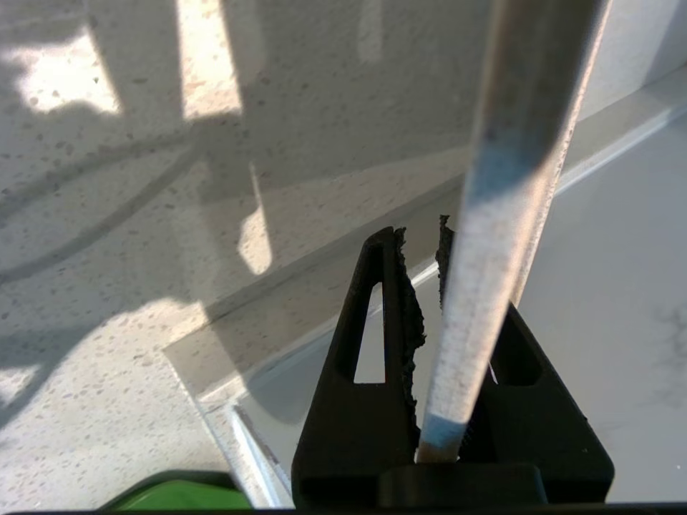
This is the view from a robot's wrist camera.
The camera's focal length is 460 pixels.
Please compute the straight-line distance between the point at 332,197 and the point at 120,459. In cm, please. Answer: 22.1 centimetres
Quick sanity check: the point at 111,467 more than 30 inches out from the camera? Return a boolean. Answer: false
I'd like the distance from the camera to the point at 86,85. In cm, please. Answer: 16.5 centimetres
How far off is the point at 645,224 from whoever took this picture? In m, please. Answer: 0.360 metres
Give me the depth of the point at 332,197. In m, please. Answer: 0.269 metres
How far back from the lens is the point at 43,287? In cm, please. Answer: 20.5 centimetres
